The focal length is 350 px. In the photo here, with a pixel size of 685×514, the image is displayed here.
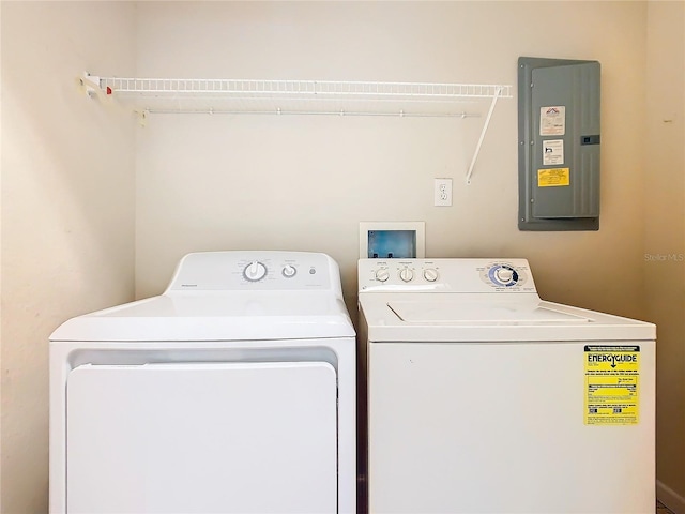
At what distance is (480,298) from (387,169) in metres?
0.67

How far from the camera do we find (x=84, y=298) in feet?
3.81

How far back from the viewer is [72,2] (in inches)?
43.9

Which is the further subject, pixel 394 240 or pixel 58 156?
pixel 394 240

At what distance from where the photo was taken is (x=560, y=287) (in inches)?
61.4

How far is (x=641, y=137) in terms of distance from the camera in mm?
1542

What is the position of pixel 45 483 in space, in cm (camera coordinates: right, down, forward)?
(-88, 67, 103)

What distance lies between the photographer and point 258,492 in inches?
29.8

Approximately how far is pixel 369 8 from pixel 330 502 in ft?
5.87

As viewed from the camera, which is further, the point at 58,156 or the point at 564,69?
the point at 564,69

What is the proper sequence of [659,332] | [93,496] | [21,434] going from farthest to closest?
[659,332]
[21,434]
[93,496]

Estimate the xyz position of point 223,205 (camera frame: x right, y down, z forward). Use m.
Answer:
(-0.52, -0.23, 1.51)

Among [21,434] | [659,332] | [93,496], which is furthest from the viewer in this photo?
[659,332]

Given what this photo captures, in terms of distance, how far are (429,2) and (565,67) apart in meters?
0.65

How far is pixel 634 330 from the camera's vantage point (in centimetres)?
81

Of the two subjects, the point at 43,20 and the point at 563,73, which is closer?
the point at 43,20

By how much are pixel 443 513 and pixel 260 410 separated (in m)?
0.49

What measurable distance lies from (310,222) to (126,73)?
96cm

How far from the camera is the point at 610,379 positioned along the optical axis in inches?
31.6

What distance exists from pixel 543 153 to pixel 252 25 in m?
1.37

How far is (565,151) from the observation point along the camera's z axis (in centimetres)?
148

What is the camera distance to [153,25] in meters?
1.47

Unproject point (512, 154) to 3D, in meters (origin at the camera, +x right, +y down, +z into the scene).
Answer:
(0.75, -0.45, 1.53)
